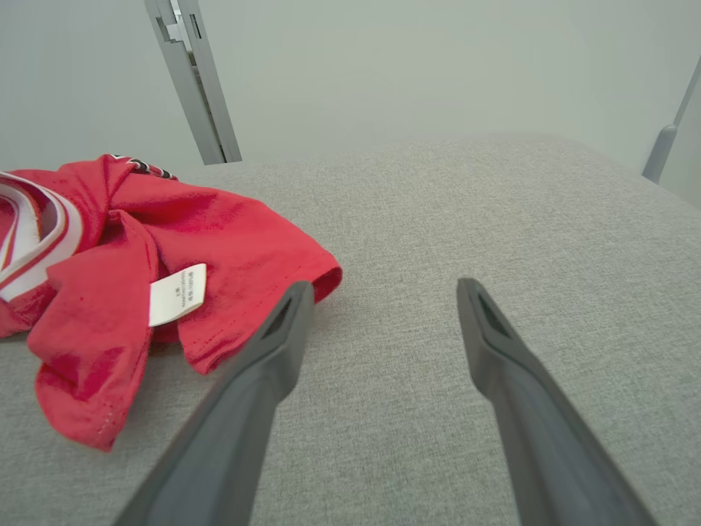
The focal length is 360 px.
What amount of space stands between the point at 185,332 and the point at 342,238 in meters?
0.131

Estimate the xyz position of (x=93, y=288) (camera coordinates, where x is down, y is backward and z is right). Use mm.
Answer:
(14, -193, -134)

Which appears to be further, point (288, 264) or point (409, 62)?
point (409, 62)

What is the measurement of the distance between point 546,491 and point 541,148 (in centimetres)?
42.5

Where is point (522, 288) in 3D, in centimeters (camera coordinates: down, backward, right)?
(1.6, -22.5, 11.0)

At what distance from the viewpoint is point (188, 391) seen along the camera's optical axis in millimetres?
189

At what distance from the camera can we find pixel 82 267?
0.204 m

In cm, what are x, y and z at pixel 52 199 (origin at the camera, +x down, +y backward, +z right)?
(-4.0, -23.5, -19.0)

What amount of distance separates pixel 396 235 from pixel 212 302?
0.141m

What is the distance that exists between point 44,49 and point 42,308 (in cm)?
61.4

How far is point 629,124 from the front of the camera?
0.752m

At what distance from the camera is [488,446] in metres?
0.159

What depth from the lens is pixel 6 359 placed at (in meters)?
0.213

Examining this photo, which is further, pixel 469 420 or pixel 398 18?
pixel 398 18

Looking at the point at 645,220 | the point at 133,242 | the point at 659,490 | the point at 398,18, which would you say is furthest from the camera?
the point at 398,18

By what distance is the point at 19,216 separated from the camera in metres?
0.236

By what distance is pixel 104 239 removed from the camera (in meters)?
0.254

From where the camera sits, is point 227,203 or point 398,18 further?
point 398,18

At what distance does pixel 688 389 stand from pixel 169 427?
0.851 feet

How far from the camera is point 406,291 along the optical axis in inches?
9.02

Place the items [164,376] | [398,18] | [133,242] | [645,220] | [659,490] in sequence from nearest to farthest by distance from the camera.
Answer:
[659,490]
[164,376]
[133,242]
[645,220]
[398,18]

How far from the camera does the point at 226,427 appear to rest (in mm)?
65

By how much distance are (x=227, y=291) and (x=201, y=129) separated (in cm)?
60.9
